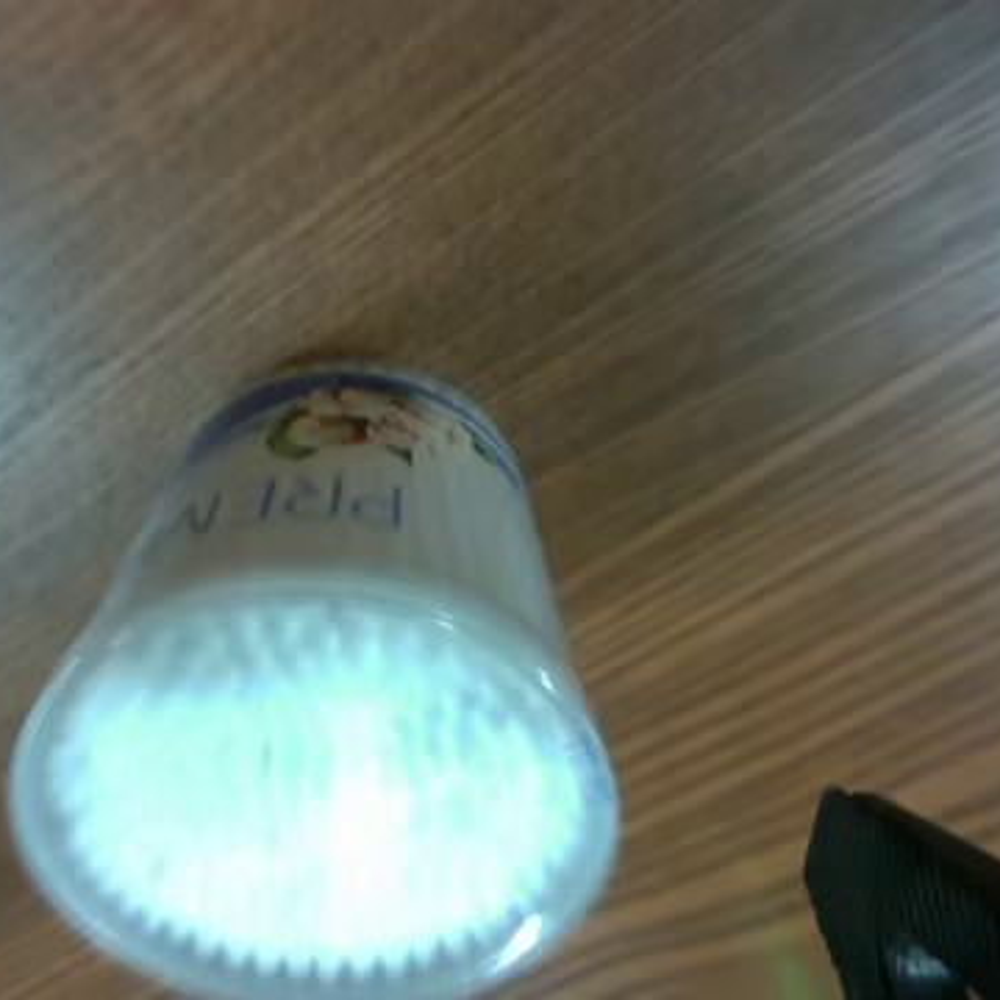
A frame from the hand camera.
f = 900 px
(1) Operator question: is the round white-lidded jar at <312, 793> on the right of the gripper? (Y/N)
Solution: N
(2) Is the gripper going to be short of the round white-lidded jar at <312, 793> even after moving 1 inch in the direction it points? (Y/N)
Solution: N
